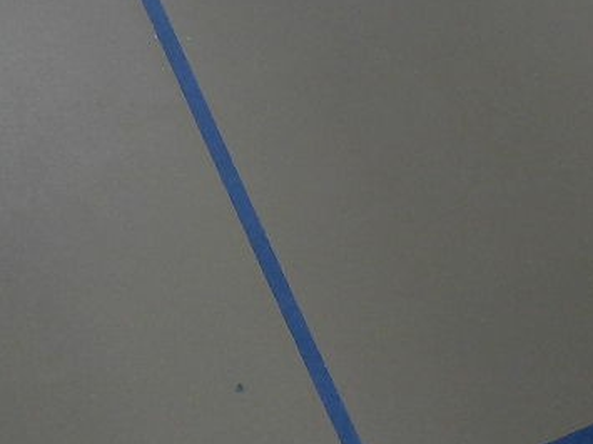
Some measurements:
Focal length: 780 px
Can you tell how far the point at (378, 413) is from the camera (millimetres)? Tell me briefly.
The distance between the lens and the point at (378, 413) is 407 millimetres.
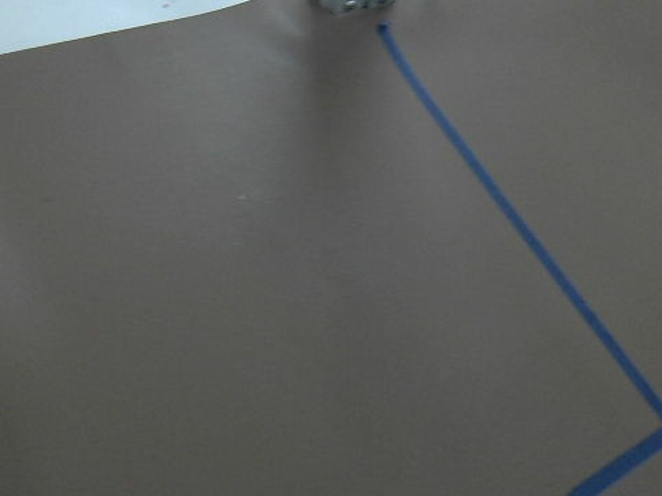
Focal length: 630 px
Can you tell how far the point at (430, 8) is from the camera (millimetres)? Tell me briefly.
The distance between the lens and the point at (430, 8) is 534 millimetres.
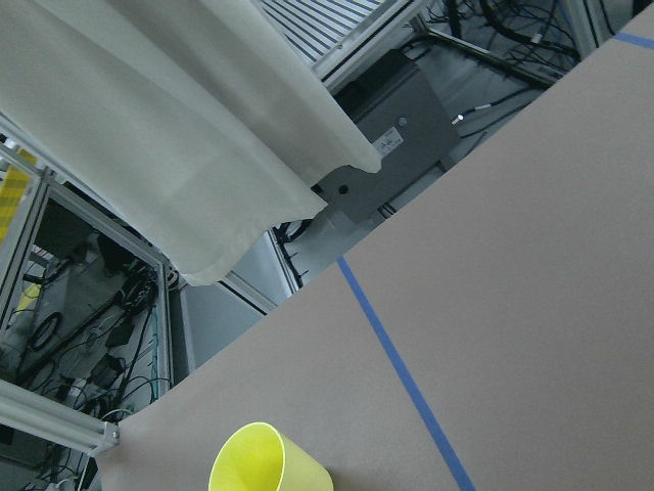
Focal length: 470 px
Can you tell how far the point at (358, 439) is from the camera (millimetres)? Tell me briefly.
The distance between the lens and the point at (358, 439) is 428 millimetres.
